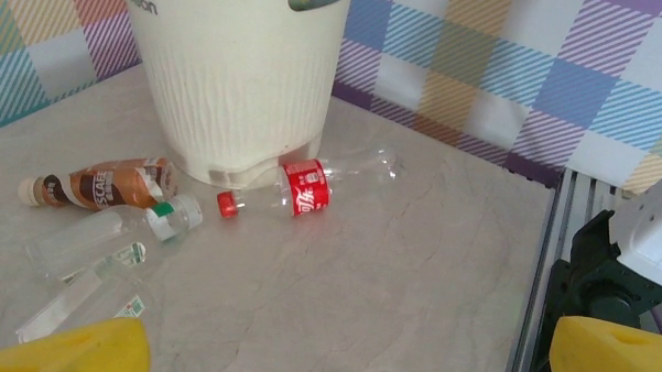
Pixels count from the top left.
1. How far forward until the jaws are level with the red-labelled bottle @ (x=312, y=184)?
391 mm
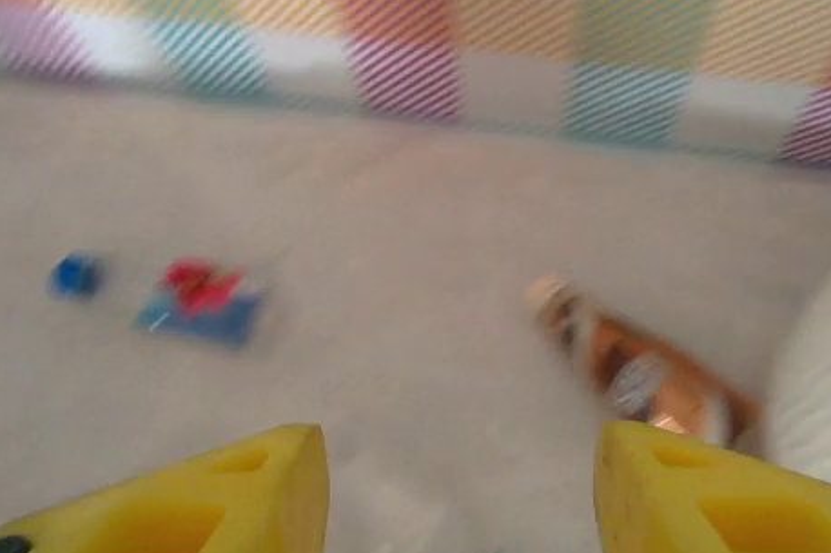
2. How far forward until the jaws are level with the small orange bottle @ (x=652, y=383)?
269 mm
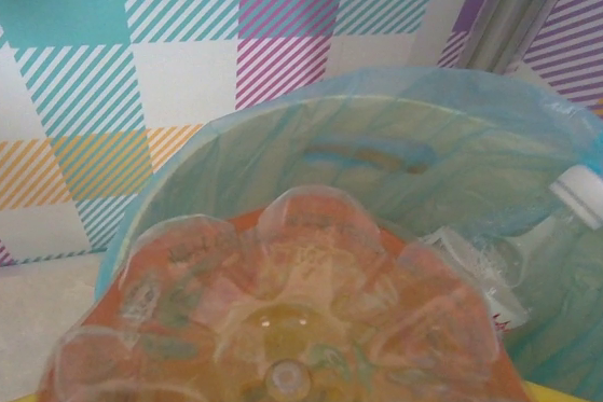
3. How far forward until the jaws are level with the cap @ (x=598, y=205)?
112 mm
